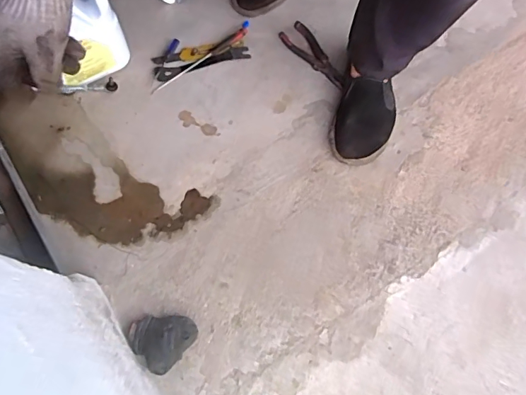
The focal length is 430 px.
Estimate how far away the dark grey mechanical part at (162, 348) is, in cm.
68.8
